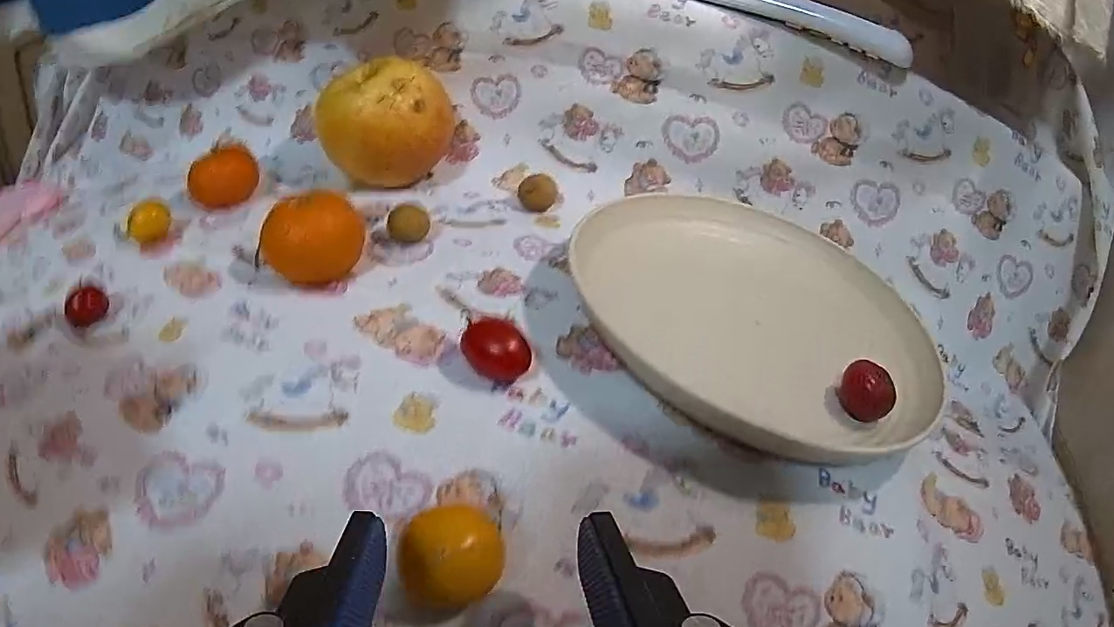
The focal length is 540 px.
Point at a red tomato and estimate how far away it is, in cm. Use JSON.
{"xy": [493, 347], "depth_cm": 19.4}
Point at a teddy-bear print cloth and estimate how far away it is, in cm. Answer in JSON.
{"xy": [52, 492], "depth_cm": 15.2}
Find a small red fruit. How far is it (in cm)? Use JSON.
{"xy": [867, 394], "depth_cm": 18.0}
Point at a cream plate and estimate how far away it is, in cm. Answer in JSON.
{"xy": [741, 315], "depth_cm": 23.6}
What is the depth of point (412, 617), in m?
0.137
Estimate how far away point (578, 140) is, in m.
0.321
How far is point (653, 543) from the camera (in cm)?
15.5
